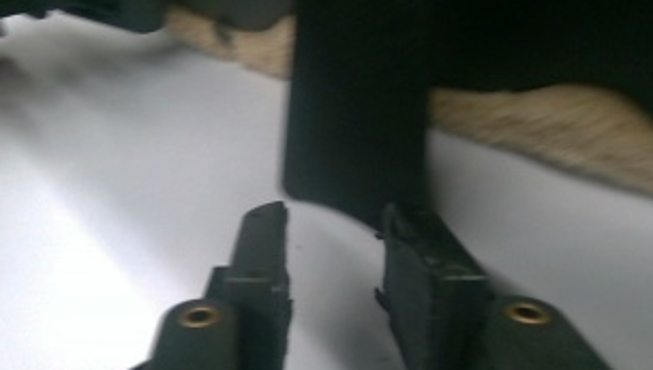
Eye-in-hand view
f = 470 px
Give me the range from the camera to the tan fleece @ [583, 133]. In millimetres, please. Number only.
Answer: 137
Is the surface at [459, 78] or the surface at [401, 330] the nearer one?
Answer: surface at [401, 330]
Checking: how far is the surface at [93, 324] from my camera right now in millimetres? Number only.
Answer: 134
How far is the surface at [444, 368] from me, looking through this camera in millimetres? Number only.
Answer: 75
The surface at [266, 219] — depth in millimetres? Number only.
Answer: 93
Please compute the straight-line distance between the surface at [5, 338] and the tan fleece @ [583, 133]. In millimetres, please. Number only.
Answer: 185
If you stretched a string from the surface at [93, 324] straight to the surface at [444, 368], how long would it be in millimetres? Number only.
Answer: 109
